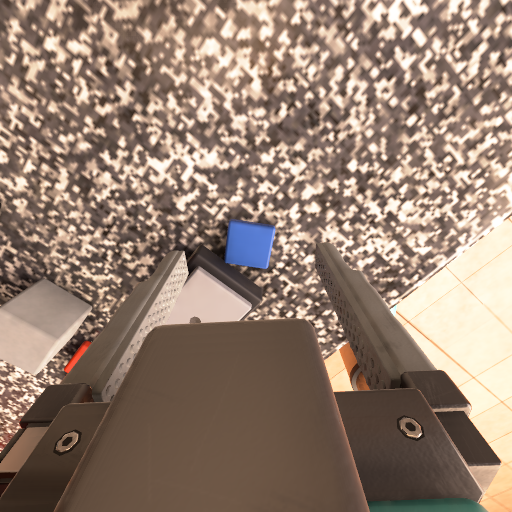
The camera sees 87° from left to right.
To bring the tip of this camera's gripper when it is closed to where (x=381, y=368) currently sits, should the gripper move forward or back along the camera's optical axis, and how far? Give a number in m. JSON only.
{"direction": "back", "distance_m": 0.089}

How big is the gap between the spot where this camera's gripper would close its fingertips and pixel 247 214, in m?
0.060

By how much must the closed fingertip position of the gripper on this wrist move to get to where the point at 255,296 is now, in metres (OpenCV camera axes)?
(0.003, 0.032, 0.055)

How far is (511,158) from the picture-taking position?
0.196 m

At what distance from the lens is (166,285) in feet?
0.430

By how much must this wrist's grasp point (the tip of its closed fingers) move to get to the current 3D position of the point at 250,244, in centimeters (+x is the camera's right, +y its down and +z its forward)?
(-0.1, -1.1, 4.9)

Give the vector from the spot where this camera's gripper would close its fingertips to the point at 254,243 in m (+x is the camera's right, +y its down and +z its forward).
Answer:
(0.002, -0.012, 0.049)

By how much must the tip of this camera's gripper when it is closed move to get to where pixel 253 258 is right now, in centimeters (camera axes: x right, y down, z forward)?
(0.1, 0.0, 5.4)

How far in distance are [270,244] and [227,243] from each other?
0.035 m

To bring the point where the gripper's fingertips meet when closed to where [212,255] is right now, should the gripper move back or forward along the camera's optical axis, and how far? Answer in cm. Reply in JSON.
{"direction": "forward", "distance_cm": 5.5}

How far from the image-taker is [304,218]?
0.217m

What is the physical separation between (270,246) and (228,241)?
34 millimetres

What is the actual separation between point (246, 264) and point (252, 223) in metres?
0.036

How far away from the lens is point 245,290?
0.221 m

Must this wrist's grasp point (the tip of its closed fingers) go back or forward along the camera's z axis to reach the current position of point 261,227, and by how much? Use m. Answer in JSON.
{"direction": "forward", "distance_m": 0.043}

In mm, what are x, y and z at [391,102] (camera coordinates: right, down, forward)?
(93, -105, 183)

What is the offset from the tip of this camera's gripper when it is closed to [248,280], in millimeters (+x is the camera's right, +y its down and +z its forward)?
(-3, 20, 67)

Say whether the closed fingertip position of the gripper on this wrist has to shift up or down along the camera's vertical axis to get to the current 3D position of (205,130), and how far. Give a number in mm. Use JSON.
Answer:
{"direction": "up", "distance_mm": 92}

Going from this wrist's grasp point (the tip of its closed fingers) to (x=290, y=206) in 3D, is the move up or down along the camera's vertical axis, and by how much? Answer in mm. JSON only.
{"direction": "up", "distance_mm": 41}

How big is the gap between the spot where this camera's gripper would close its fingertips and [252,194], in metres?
0.065
